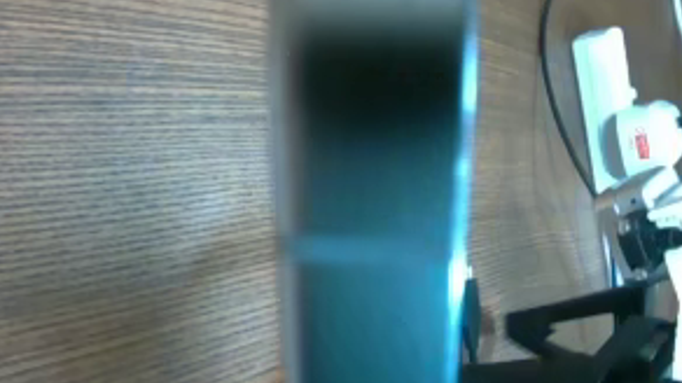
The point at 129,50 has a depth from the camera of twenty-three centimetres.
From the lens, the point at 491,54 is about forty-three centimetres away.
From the camera's viewpoint, the closer of the point at 15,22 and the point at 624,113 is the point at 15,22.
Along the camera's viewing axis, the point at 17,309 is nineteen centimetres out.
A straight line from the point at 15,22 to the point at 624,113 would be forty-three centimetres long.
The z-distance from the camera to the point at 603,89 is fifty-four centimetres.
From where the picture was taken, the point at 627,129 is about fifty-two centimetres away.
